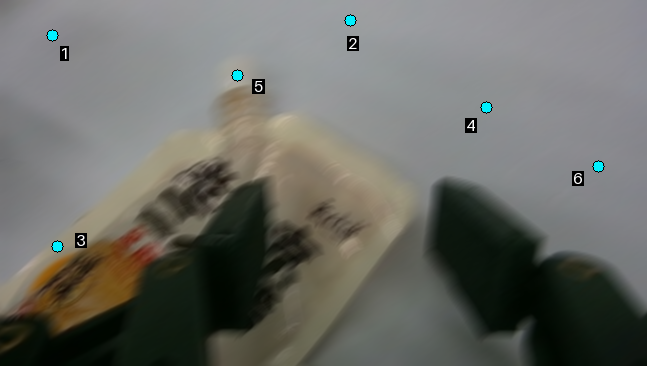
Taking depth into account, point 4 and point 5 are 11 centimetres apart.
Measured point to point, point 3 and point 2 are 16 centimetres apart.
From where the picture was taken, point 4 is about 14 centimetres away.
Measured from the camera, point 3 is 13 centimetres away.
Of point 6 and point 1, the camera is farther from point 1.
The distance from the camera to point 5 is 15 centimetres.
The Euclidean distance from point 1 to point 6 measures 27 centimetres.
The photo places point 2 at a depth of 17 centimetres.
